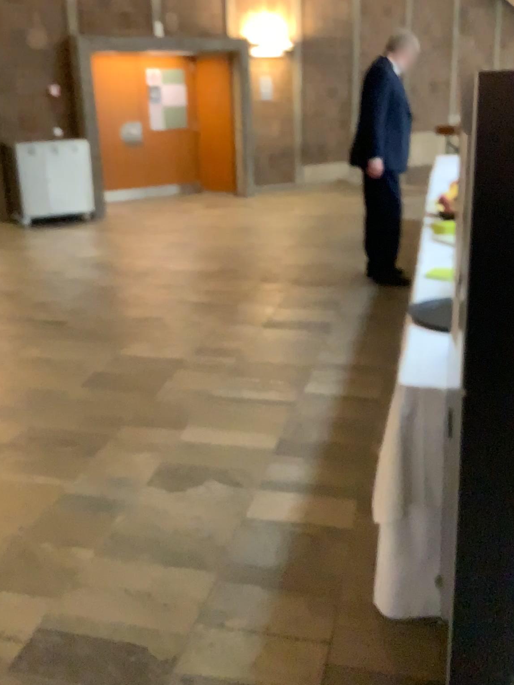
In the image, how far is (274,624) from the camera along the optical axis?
2.17 meters

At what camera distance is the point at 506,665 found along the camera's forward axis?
1.45m

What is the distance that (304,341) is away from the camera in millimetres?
4491

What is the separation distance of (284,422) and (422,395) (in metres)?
1.50

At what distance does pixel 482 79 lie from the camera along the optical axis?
3.87 feet

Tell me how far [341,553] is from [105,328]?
9.21ft

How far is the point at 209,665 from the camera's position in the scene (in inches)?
79.7

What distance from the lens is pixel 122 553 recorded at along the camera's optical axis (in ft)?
8.27

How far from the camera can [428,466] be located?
82.0 inches

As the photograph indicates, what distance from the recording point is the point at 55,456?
10.5 ft

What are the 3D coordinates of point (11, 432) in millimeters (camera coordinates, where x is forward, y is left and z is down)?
(3415, 1156, 425)

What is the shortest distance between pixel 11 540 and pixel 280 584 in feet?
3.24

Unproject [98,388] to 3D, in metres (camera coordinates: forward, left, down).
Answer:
(3.89, 0.85, 0.25)

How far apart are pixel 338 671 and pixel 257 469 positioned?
1.12 meters

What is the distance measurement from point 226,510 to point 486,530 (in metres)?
1.52

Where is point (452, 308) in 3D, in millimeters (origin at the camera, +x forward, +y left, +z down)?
(1655, -443, -78)

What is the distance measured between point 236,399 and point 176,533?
3.88 ft

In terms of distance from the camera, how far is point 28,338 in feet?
15.3
